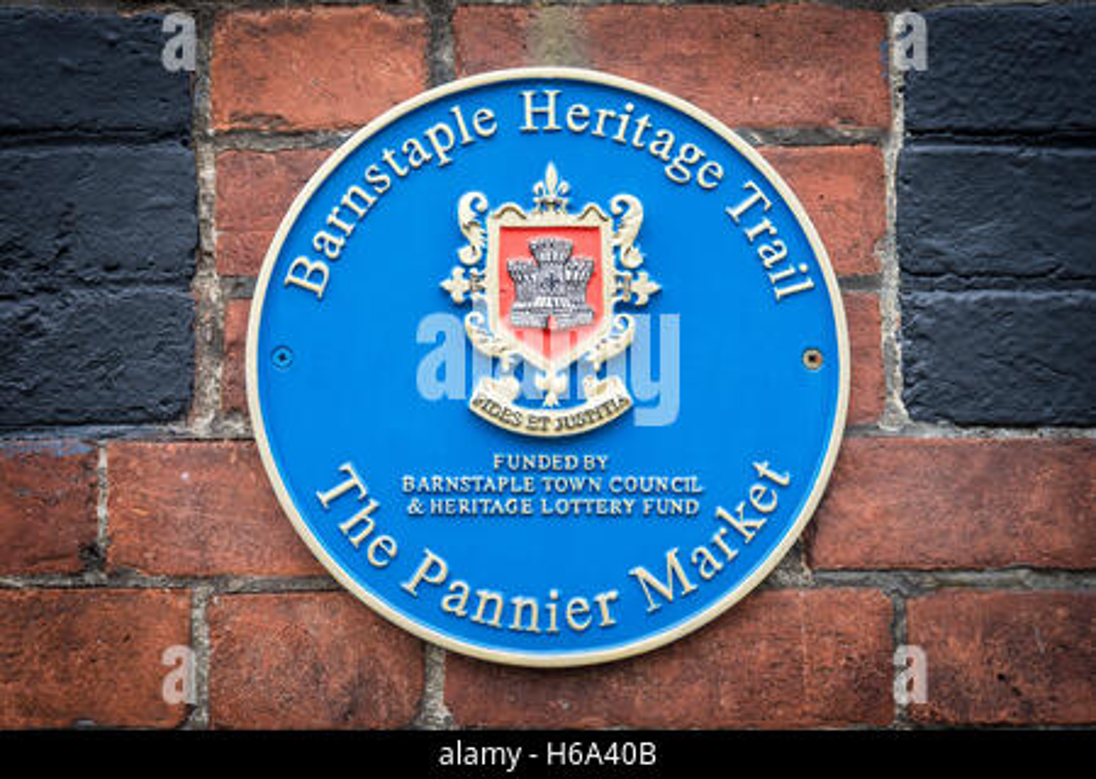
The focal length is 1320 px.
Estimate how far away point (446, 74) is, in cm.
66.0
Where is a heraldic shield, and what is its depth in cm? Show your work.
Position in the image: (549, 303)
Edges: (549, 164), (549, 434)
Span in pixels = 434 - 164 = 270 px
Real span ~ 13.1 cm
Depth = focal length * real span / span in pixels = 1320 * 13.1 / 270 = 64.0 cm
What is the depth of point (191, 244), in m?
0.659
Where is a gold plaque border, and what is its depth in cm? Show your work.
Position in the image: (383, 604)
Edges: (495, 74), (593, 663)
Span in pixels = sqrt((593 - 495)**2 + (663 - 74)**2) = 597 px
Real span ~ 28.5 cm
Depth = focal length * real span / span in pixels = 1320 * 28.5 / 597 = 63.0 cm
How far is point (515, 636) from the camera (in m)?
0.633
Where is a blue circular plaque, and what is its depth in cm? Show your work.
Position in the image: (546, 366)
Edges: (283, 220), (809, 512)
Span in pixels = sqrt((809 - 283)**2 + (512 - 220)**2) = 602 px
Real span ~ 29.1 cm
Depth = focal length * real span / span in pixels = 1320 * 29.1 / 602 = 63.8 cm
